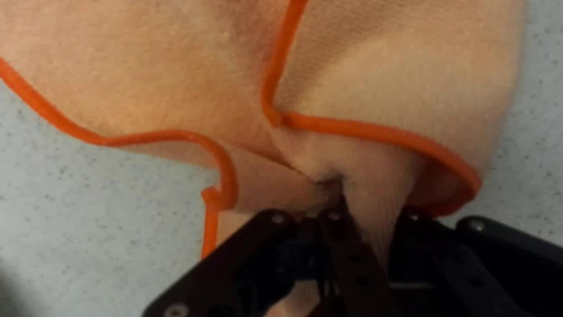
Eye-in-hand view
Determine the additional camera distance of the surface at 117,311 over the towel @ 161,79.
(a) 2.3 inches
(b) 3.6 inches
a
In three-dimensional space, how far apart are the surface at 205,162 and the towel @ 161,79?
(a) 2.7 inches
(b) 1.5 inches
b
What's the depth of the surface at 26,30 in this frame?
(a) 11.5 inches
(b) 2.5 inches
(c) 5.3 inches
c
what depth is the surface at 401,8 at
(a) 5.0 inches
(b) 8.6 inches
a
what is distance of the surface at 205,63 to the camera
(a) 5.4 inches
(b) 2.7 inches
a
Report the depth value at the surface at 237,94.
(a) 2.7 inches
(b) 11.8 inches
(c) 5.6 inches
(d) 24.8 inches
c
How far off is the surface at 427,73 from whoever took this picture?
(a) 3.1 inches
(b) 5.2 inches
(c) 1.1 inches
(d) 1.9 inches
b
